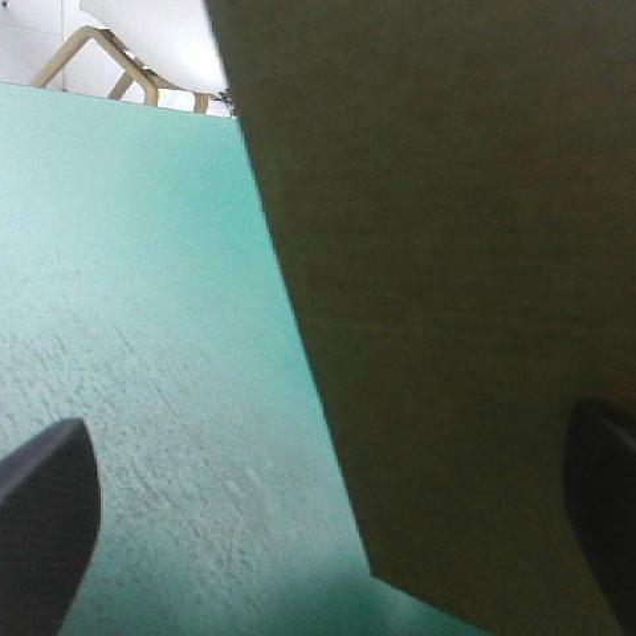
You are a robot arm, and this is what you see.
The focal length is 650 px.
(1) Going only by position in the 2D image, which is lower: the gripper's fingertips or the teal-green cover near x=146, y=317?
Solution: The gripper's fingertips
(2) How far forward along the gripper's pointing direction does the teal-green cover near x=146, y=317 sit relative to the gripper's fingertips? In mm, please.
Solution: 319 mm
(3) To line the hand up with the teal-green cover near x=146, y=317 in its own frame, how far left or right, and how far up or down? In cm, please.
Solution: Left by 12.1 cm, then down by 11.1 cm
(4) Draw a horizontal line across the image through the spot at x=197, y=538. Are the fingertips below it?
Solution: No
